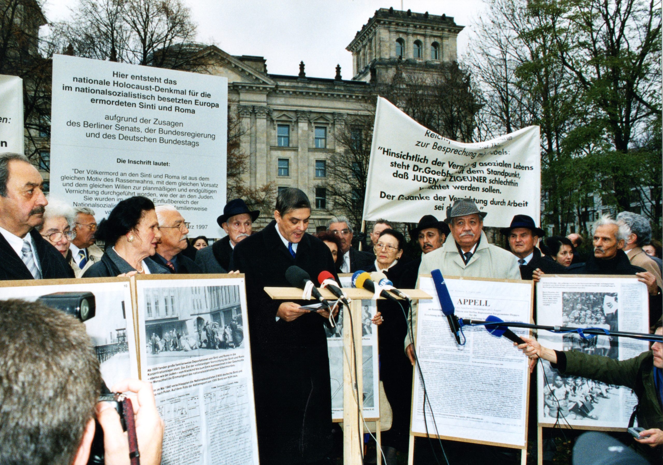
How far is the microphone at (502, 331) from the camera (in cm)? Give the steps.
Opposite edges: (489, 315), (519, 344)
Real size across the view ≈ 27.1 cm
Apparent size = sqrt((519 - 489)^2 + (344 - 315)^2) = 42 px
Focal length ≈ 490 px
Depth = focal length * real size / apparent size = 490 * 27.1 / 42 = 316.2 cm
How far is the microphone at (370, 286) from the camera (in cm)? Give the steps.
Opposite edges: (351, 283), (396, 299)
Real size across the view ≈ 25.5 cm
Apparent size = sqrt((396 - 351)^2 + (299 - 283)^2) = 48 px
Depth = focal length * real size / apparent size = 490 * 25.5 / 48 = 260.3 cm
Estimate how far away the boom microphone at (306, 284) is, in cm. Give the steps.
Opposite edges: (288, 267), (327, 308)
Real size across the view ≈ 30.6 cm
Apparent size = sqrt((327 - 288)^2 + (308 - 267)^2) = 57 px
Depth = focal length * real size / apparent size = 490 * 30.6 / 57 = 263.1 cm
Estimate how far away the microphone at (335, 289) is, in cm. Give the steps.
Opposite edges: (324, 270), (345, 304)
Real size across the view ≈ 19.9 cm
Apparent size = sqrt((345 - 324)^2 + (304 - 270)^2) = 40 px
Depth = focal length * real size / apparent size = 490 * 19.9 / 40 = 243.8 cm
